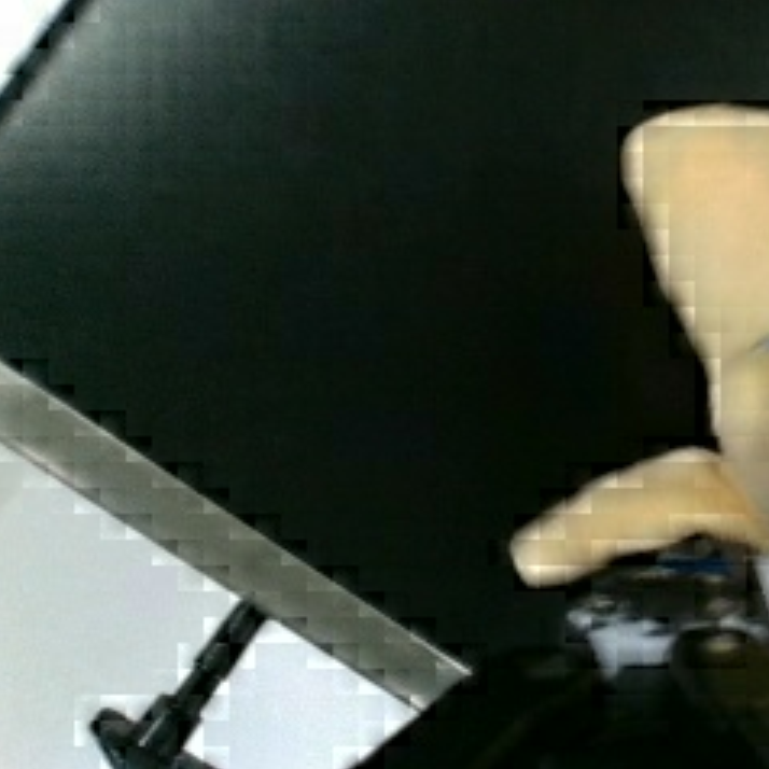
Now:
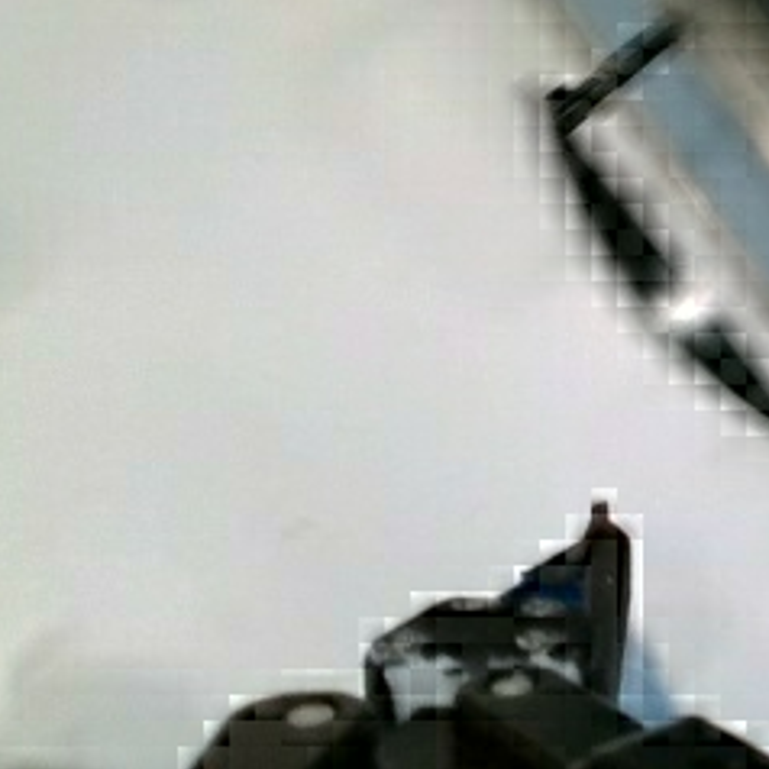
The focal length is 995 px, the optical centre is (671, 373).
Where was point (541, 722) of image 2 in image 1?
on the gripper
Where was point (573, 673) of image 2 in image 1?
on the gripper
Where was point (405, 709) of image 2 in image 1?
on the gripper
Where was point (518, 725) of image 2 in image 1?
on the gripper
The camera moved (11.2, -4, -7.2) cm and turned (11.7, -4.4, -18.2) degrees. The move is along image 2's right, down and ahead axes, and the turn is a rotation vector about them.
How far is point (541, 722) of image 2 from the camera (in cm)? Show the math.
In image 1: it moves with the camera, so can't triangulate
Depth by eye ≈ 9.6 cm
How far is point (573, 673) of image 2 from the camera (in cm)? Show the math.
In image 1: it moves with the camera, so can't triangulate
Depth by eye ≈ 10.9 cm
